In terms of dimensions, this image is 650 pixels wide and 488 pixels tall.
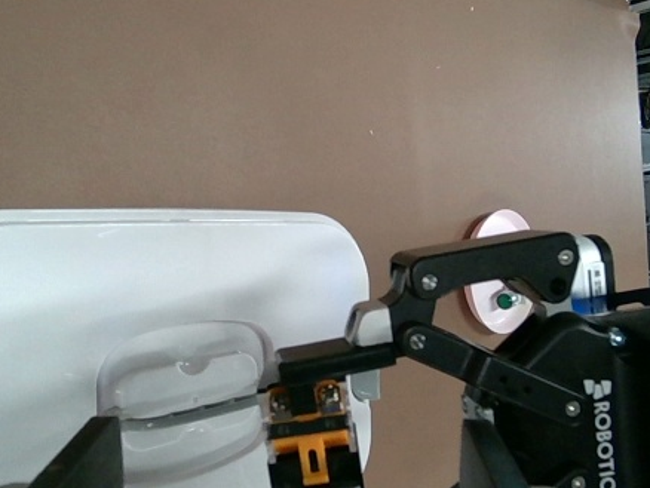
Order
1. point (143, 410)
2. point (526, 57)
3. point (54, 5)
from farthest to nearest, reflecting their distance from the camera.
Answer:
point (526, 57)
point (54, 5)
point (143, 410)

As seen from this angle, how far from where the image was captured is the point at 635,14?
120.3 cm

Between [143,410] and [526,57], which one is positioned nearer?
[143,410]

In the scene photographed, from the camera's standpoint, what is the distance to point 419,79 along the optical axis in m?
0.740

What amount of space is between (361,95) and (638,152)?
2.725 feet

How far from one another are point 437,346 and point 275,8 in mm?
483

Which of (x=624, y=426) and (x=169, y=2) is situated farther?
(x=169, y=2)

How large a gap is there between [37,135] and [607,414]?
1.399 ft

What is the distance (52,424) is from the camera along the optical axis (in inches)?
12.16

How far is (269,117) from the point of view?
58.6cm

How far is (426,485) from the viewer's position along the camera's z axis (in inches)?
29.96

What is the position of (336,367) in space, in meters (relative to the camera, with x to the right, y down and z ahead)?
(0.004, 0.043, 0.204)

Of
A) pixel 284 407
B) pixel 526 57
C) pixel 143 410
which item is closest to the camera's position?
pixel 284 407

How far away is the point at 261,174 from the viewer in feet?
1.908

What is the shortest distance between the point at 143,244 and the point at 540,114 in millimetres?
791

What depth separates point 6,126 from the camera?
42.9 cm

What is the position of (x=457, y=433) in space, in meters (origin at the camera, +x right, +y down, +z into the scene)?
(0.185, 0.265, 0.806)

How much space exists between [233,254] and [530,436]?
0.226 meters

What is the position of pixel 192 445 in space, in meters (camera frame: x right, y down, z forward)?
(-0.084, 0.128, 0.366)

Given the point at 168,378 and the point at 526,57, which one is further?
the point at 526,57

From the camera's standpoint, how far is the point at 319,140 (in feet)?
2.069

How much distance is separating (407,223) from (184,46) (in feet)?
1.134

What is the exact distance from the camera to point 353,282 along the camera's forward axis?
0.453 meters
